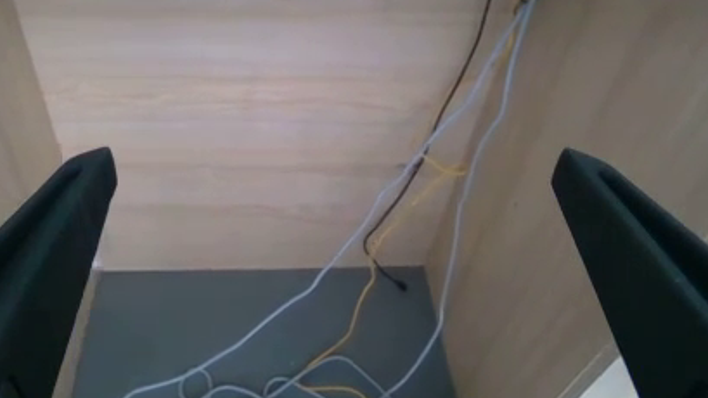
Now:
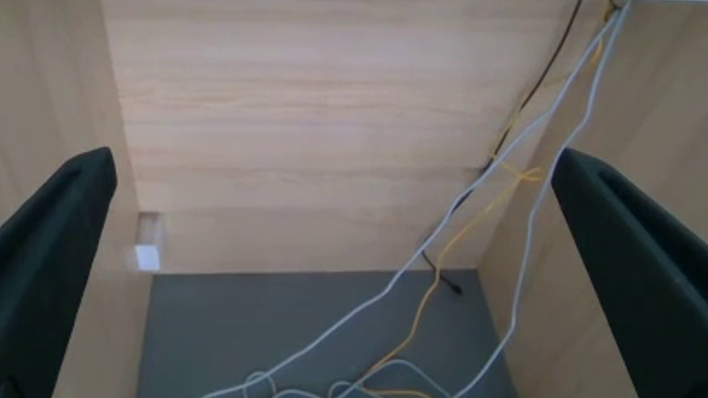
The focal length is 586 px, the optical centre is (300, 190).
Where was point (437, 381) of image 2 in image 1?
[373, 377]
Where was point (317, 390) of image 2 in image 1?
[253, 386]
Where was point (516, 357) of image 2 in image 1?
[453, 352]
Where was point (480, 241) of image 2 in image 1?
[422, 238]
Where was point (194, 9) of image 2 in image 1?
[106, 6]
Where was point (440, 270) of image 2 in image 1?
[379, 267]
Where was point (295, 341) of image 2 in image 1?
[234, 337]
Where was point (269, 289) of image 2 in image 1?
[212, 286]
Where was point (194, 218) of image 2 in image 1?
[132, 215]
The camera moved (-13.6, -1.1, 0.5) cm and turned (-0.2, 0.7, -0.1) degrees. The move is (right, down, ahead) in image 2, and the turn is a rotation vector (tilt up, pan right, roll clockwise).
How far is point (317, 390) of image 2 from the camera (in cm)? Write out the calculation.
Same point in image 1: (253, 386)
Lens distortion: small
Corrected for the turn = (253, 386) rotated by (0.2, -0.7, 0.1) degrees = (246, 384)
Parallax in x = 246 − 317 = -71 px
Pixels from centre = 246 − 300 = -54 px
Depth = (focal length × move right − pixels from centre × move ahead) / parallax = (586 × (-13.6) − (-54) × 0.5) / (-71) = (-7969.6 − (-27)) / (-71) = -7942.6 / (-71) = 111.9 cm
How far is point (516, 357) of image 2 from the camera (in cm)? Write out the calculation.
Same point in image 1: (453, 352)
Lens distortion: small
Corrected for the turn = (453, 352) rotated by (0.2, -0.7, 0.1) degrees = (445, 350)
Parallax in x = 445 − 516 = -71 px
Pixels from centre = 445 − 300 = 145 px
Depth = (focal length × move right − pixels from centre × move ahead) / parallax = (586 × (-13.6) − 145 × 0.5) / (-71) = (-7969.6 − 72.5) / (-71) = -8042.1 / (-71) = 113.3 cm
